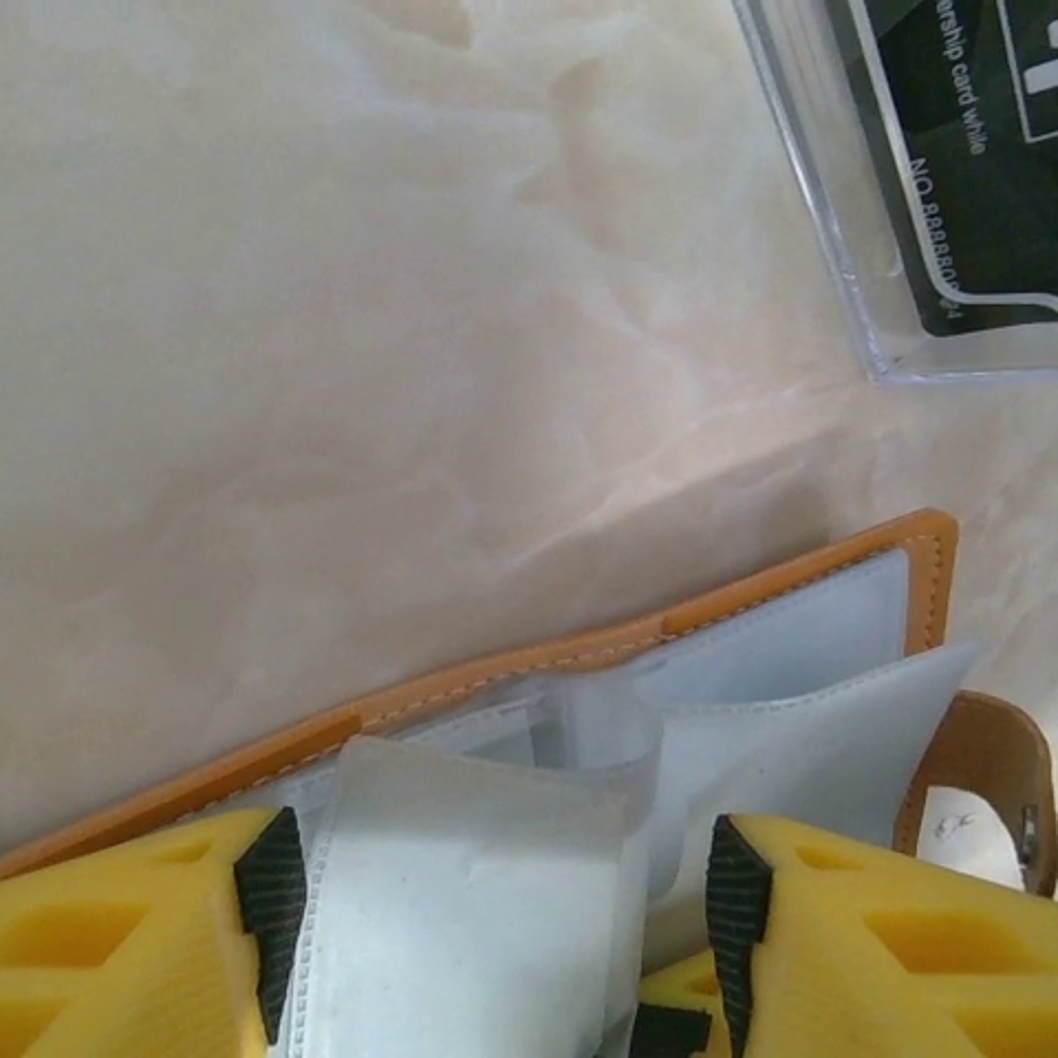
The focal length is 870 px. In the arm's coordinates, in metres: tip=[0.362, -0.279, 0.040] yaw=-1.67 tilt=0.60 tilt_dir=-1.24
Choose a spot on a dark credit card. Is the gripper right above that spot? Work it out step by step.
Dark credit card: at (1056, 120)
Going straight down, the gripper lands at: (453, 806)
Error right in the picture ≈ 0.081 m
Error up in the picture ≈ 0.082 m
Picture right, in the arm's axes = (cos(yaw), sin(yaw)) = (cos(-1.67), sin(-1.67)) = (-0.099, -0.995)
Picture up, in the arm's axes = (-sin(yaw), cos(yaw)) = (0.995, -0.099)
Move = error right × picture right + error up × picture up = 0.081 × (-0.099, -0.995) + 0.082 × (0.995, -0.099) = (0.074, -0.089) m
Goal = tip + move = (0.362, -0.279) + (0.074, -0.089) = (0.436, -0.368) m
Length of the move = √(0.074² + (-0.089)²) = 0.116 m
Lined up (within 0.02 m)? 0.116 ≥ 0.02, so no
